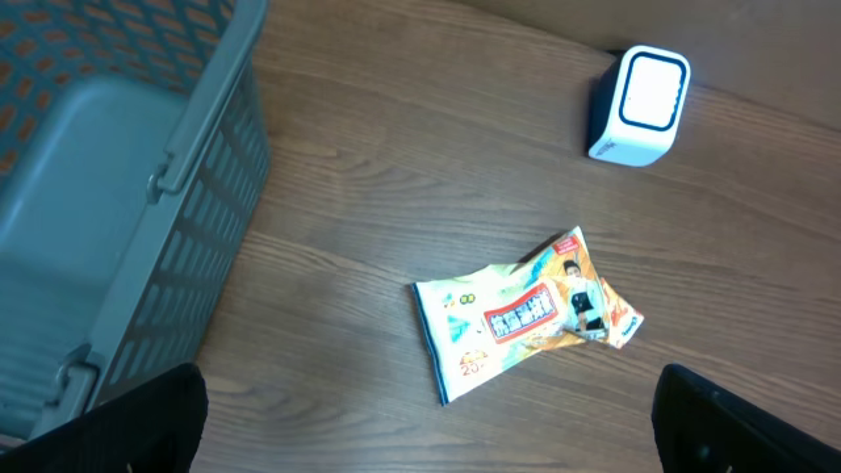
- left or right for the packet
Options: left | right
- right
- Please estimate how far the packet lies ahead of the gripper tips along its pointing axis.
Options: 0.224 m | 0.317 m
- 0.317 m
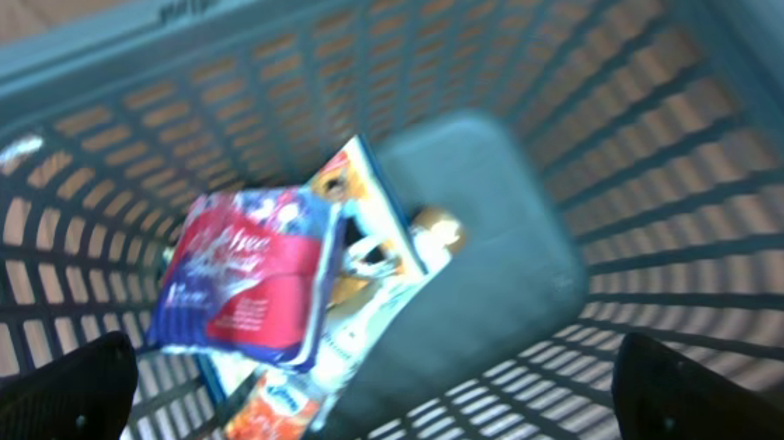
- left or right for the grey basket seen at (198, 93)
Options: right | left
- left
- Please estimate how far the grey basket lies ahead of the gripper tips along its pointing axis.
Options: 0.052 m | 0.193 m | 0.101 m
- 0.193 m
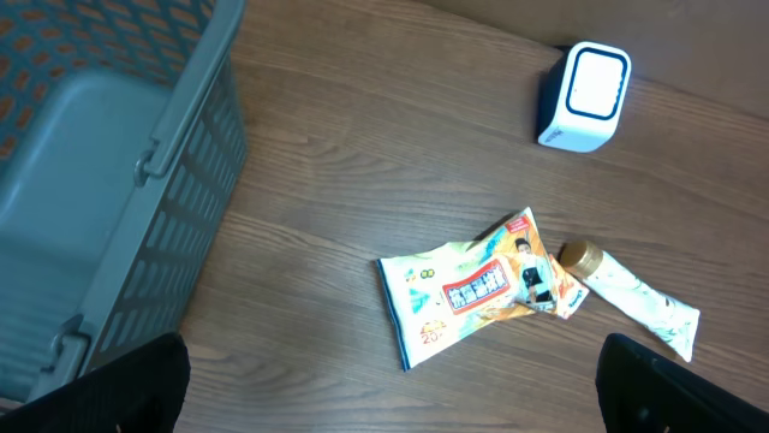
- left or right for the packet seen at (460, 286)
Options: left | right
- right
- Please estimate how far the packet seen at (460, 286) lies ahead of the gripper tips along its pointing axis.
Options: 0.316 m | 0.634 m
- 0.316 m
